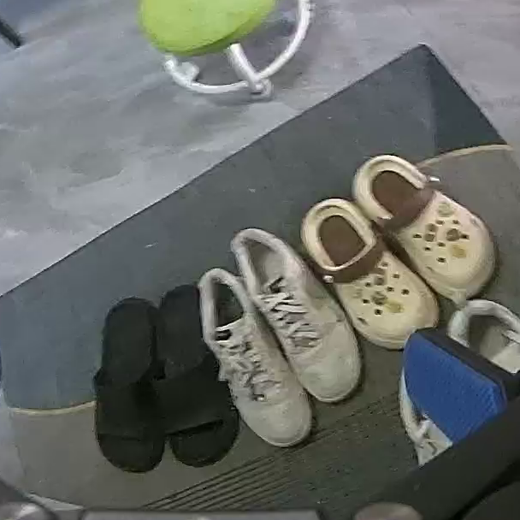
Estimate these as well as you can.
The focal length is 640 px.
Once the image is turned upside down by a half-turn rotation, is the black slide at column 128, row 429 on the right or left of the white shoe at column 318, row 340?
right

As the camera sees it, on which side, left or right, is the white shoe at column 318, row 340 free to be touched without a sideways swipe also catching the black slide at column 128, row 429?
right

